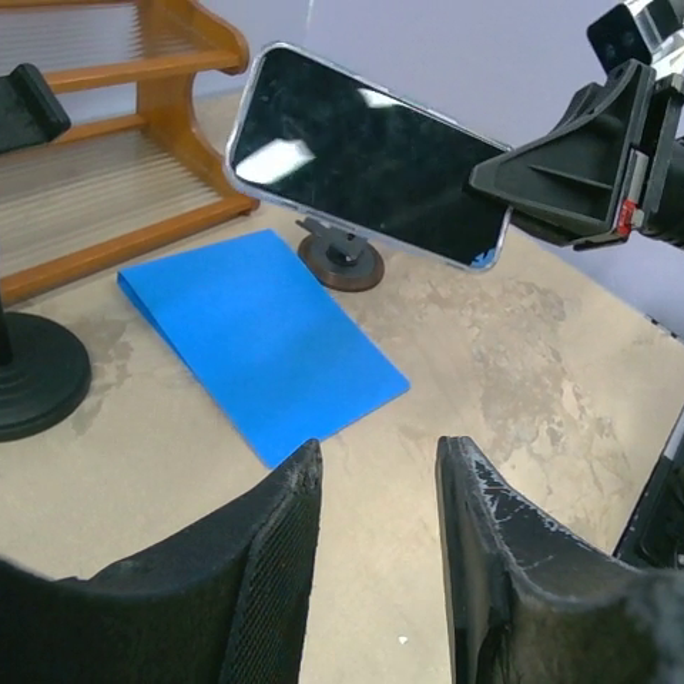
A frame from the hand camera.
Operator: How far are the pincers' tips from the phone seen at <349, 156>?
Robot: about 202 mm
